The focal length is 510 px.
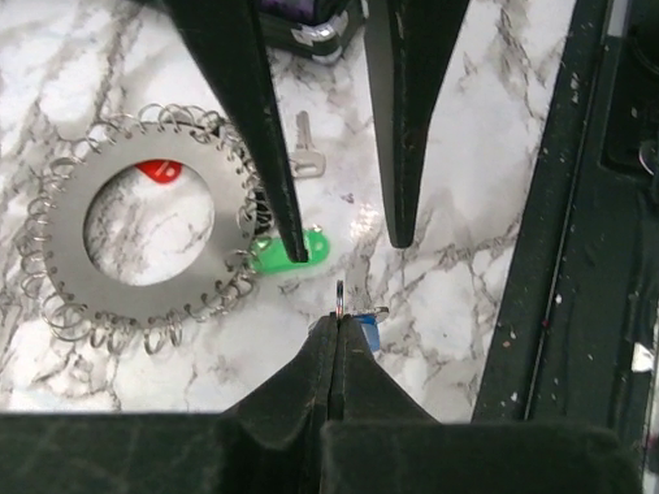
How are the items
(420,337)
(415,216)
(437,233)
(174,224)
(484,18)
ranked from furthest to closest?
(484,18) > (174,224) > (437,233) > (420,337) > (415,216)

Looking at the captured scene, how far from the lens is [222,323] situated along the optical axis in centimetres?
30.6

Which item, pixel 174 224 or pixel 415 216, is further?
pixel 174 224

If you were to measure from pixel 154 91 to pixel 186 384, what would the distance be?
214mm

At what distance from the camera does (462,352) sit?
0.28 m

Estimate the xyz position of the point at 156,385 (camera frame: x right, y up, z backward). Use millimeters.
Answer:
(-99, -80, -296)

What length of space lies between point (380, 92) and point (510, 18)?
29.4 cm

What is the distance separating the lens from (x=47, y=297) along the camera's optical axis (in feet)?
1.03

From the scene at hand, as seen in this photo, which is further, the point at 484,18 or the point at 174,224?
the point at 484,18

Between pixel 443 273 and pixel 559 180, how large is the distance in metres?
0.10

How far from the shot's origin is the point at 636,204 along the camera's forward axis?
12.02 inches

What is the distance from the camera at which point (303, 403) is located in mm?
85

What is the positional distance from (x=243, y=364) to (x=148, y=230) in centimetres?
11.1

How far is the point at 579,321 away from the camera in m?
0.28

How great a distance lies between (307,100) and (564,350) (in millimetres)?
235

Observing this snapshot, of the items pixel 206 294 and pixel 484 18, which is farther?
pixel 484 18

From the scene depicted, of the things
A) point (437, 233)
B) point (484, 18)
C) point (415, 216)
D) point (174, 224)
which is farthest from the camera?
point (484, 18)

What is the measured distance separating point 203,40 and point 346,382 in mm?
71

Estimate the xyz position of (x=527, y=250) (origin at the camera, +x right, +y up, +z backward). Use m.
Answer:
(0.122, -0.002, -0.306)

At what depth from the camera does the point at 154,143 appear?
34.9cm

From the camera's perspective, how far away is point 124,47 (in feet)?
1.31

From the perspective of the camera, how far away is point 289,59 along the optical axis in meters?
0.38

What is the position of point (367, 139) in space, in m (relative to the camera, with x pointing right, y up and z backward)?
(0.026, 0.072, -0.345)
